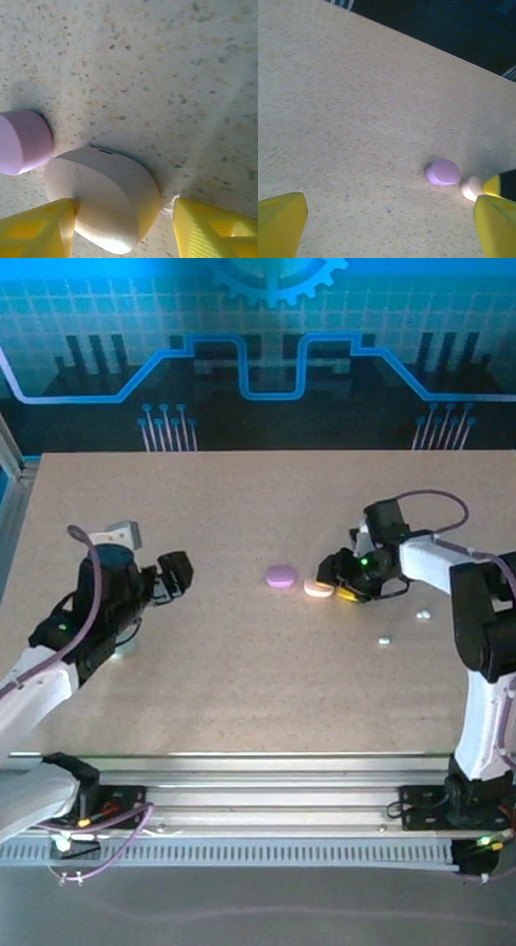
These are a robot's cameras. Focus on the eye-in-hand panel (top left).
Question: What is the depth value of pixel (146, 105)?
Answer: Somewhere near 3.6 in.

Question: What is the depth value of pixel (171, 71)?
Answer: Somewhere near 3.2 in.

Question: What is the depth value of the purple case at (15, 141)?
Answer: Somewhere near 4.5 in.

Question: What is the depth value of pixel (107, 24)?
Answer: Somewhere near 3.6 in.

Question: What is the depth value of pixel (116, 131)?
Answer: Somewhere near 4.1 in.

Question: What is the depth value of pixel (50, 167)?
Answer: Somewhere near 4.0 in.

